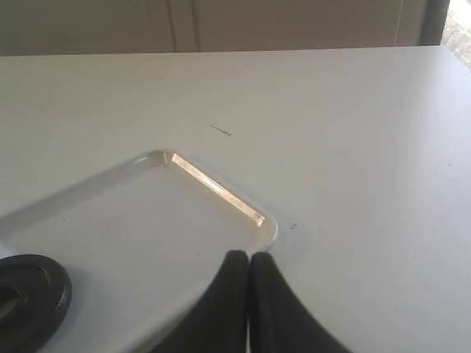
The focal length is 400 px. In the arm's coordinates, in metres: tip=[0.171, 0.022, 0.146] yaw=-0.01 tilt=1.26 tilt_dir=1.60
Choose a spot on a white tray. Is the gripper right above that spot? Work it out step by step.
White tray: at (141, 234)
Going straight down, the gripper lands: below the picture
Offset right in the picture ≈ -0.105 m
Offset up in the picture ≈ 0.166 m
Picture right, in the arm's axes = (cos(yaw), sin(yaw)) = (cos(-0.01), sin(-0.01)) = (1.000, -0.010)
Picture up, in the arm's axes = (-sin(yaw), cos(yaw)) = (0.010, 1.000)
Move = offset right × picture right + offset up × picture up = -0.105 × (1.000, -0.010) + 0.166 × (0.010, 1.000) = (-0.103, 0.167) m
Goal = tip + move = (0.171, 0.022) + (-0.103, 0.167) = (0.068, 0.189) m
Length of the move = √((-0.103)² + 0.167²) = 0.196 m
Lined up (within 0.02 m)? 0.196 ≥ 0.02, so no
